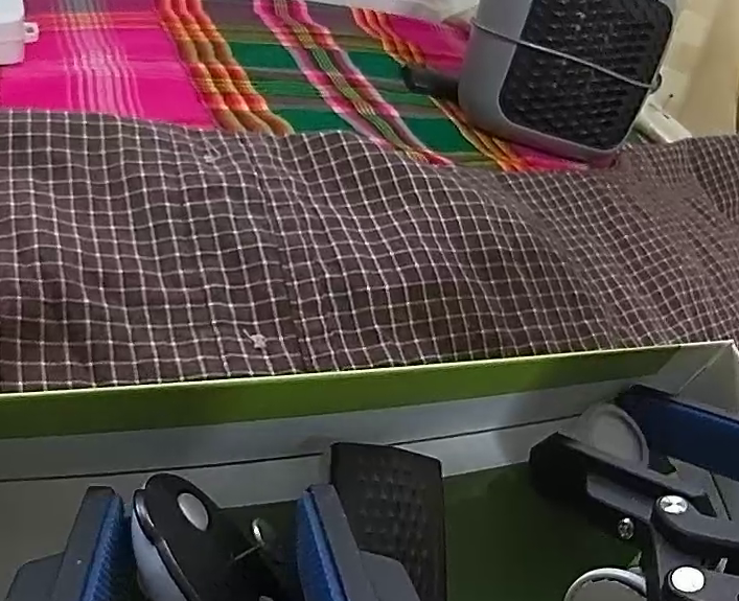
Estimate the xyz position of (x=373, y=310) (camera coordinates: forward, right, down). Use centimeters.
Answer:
(20.2, 0.1, 0.3)

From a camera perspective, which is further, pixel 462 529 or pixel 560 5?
pixel 560 5

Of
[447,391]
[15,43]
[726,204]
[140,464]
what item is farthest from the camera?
[726,204]

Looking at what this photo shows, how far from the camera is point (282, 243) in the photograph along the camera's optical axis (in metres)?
0.204

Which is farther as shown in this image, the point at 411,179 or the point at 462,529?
the point at 411,179

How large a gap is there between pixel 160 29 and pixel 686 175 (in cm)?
34.1

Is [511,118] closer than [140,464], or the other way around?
[140,464]

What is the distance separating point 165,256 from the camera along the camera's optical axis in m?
0.187

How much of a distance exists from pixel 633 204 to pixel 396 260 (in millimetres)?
168

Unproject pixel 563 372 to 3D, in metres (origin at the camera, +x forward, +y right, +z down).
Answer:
(0.174, 0.055, 0.019)

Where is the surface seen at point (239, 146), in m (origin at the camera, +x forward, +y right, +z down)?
(0.226, -0.045, -0.056)

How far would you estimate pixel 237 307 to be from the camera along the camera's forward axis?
18.8cm

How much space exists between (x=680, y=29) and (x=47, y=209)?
0.571m

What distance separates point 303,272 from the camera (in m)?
0.200

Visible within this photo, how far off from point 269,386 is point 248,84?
228mm

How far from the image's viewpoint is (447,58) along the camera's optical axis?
0.426 metres

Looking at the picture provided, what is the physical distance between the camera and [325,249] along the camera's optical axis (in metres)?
0.209

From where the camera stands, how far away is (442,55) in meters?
0.427

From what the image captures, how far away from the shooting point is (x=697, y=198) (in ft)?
1.209

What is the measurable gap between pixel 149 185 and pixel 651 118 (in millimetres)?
419

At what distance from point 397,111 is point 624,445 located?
8.78 inches

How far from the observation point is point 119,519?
9.9 centimetres

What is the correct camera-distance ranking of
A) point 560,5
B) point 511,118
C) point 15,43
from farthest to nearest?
point 511,118 > point 560,5 > point 15,43
